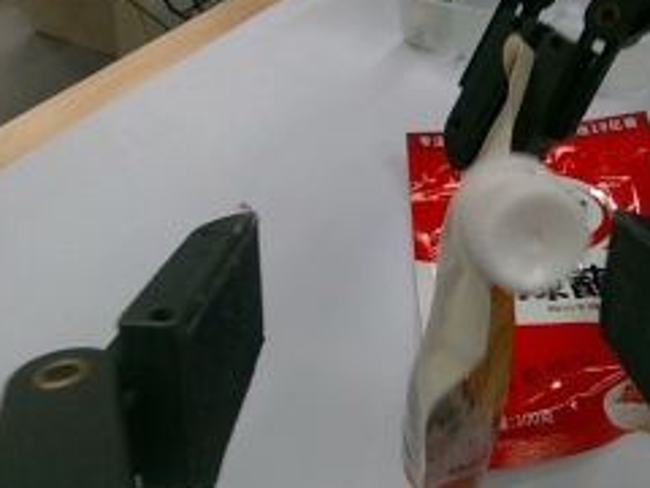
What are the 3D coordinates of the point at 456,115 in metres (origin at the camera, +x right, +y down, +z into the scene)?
(0.034, -0.033, 0.149)

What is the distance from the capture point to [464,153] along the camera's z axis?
0.485 ft

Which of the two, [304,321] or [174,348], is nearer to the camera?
[174,348]

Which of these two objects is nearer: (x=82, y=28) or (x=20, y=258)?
(x=20, y=258)

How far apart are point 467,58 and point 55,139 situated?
334 millimetres

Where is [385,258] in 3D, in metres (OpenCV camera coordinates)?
(0.036, 0.008, 0.337)

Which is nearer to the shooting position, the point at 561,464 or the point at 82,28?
the point at 561,464

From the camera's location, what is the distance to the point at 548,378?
0.820 ft

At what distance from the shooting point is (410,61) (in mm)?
492

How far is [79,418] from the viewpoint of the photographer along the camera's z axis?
0.207 feet

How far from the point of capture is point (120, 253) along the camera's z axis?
362 mm

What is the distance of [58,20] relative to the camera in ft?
6.145

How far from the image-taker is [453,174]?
366 millimetres

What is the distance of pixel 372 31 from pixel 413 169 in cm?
22.3

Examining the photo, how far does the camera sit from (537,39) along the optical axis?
13.4 cm

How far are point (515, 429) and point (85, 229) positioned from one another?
0.281 m

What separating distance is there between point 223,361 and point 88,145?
404 mm
